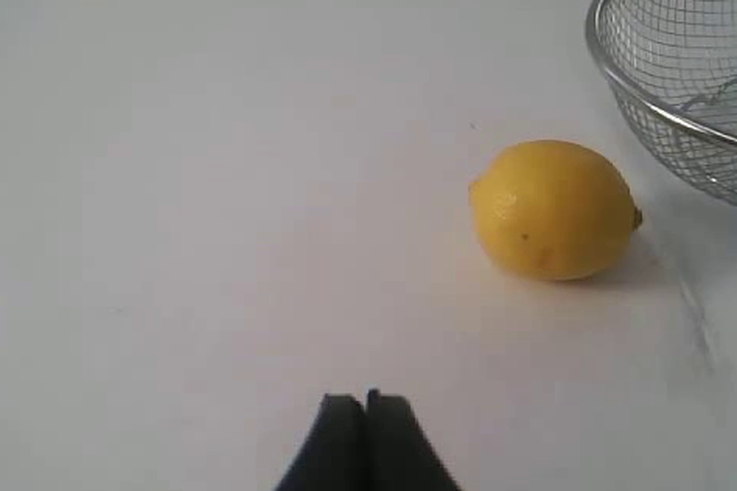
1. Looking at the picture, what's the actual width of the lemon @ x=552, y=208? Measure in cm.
6.3 centimeters
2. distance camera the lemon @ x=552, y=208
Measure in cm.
27.9 centimeters
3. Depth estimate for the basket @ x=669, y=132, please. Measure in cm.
30.4 centimeters
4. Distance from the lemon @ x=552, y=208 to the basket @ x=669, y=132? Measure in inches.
2.6 inches
